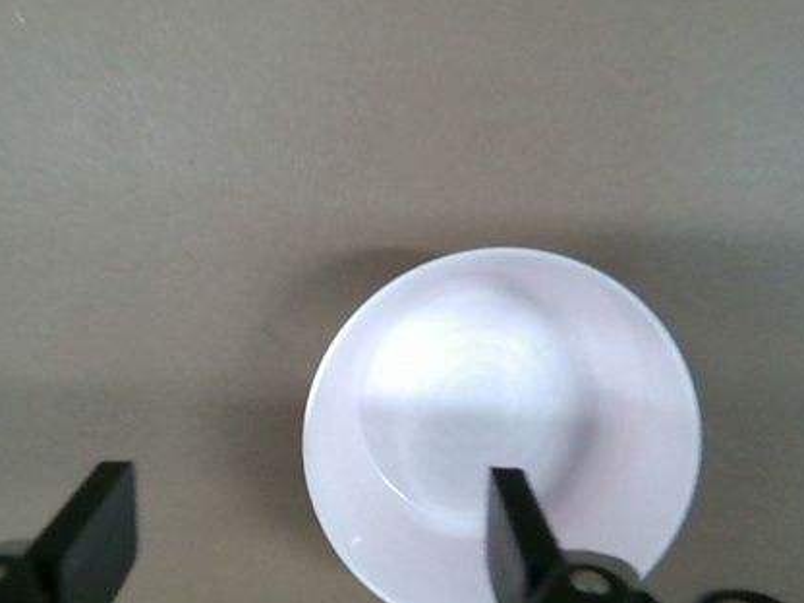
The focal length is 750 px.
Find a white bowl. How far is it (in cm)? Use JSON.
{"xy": [499, 356], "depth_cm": 26.1}
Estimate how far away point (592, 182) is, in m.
0.266
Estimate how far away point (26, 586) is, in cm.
11.1
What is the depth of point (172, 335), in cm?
26.5
